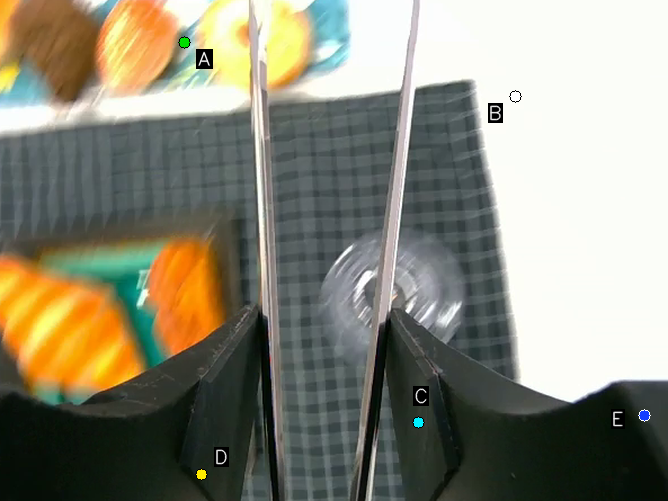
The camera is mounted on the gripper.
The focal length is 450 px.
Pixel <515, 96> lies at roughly thirty-seven centimetres from the camera.
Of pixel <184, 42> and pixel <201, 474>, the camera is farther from pixel <184, 42>.
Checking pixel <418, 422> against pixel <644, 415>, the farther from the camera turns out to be pixel <418, 422>.
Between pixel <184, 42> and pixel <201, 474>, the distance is thirty-nine centimetres.
